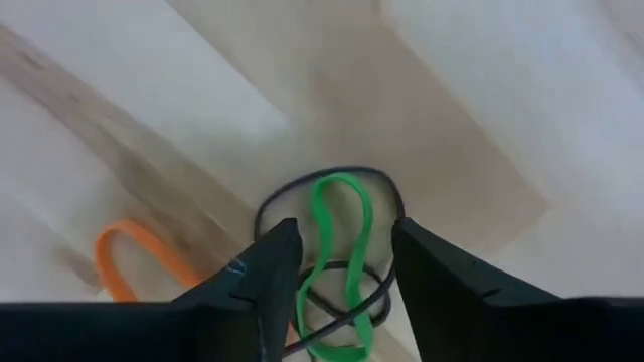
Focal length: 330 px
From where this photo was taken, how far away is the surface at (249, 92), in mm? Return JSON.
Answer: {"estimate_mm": 108}
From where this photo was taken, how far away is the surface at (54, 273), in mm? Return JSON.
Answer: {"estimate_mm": 122}
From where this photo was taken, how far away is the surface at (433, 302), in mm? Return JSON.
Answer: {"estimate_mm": 78}
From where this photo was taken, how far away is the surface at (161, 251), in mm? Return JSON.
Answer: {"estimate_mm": 119}
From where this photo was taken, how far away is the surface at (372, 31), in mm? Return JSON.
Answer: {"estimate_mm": 105}
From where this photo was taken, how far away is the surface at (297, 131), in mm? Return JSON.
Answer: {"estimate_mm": 111}
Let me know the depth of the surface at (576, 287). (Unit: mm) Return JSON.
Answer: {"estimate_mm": 124}
